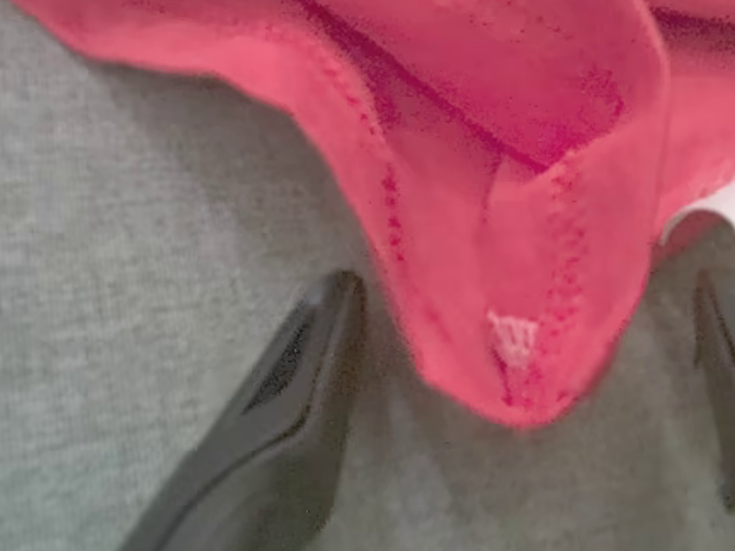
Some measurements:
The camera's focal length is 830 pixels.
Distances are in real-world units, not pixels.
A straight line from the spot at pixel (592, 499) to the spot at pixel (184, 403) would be 5.1 centimeters long.
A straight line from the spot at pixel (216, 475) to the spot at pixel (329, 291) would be 2.9 centimeters long.
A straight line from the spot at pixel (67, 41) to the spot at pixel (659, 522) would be 10.5 centimeters long.
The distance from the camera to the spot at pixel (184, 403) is 10.2 centimeters.
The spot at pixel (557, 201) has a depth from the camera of 11.0 centimeters.
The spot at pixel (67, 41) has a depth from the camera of 12.5 centimeters.
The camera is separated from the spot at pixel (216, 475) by 7.7 centimeters.
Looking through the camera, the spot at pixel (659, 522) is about 10.6 centimeters away.
